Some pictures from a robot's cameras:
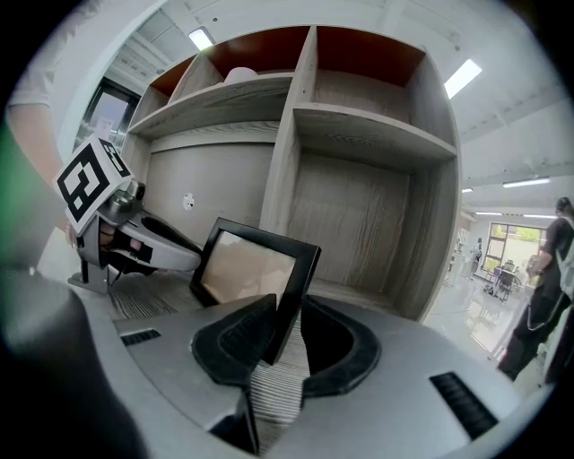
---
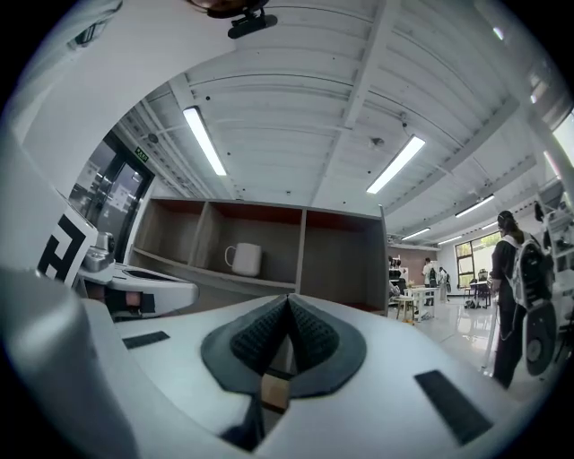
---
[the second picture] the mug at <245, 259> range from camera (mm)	373
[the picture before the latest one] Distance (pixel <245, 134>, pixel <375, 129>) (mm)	273
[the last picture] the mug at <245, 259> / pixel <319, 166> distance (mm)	2369
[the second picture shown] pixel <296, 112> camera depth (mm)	1421
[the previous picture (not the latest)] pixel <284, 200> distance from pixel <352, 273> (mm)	215
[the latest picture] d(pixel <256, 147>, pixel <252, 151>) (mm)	138
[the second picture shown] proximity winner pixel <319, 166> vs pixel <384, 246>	pixel <384, 246>
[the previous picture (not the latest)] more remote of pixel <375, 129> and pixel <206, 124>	pixel <206, 124>
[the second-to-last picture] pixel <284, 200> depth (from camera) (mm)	211
